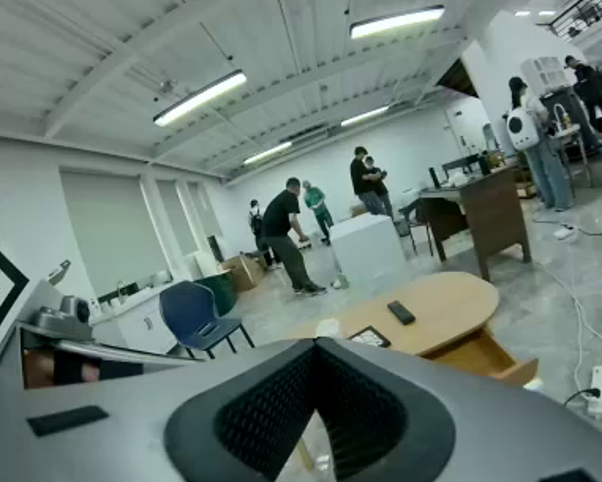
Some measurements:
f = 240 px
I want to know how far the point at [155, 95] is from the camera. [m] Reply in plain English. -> The distance from the camera to the point at [155, 95] is 2.251 m.
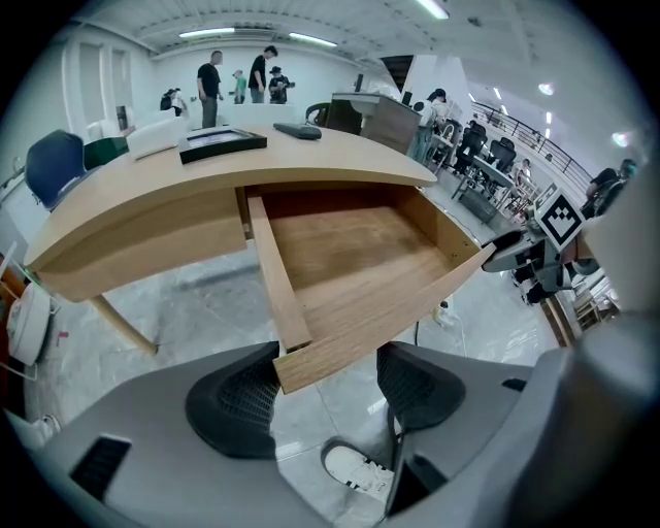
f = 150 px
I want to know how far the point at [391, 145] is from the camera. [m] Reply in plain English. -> The distance from the camera to the point at [391, 145] is 1.035 m.
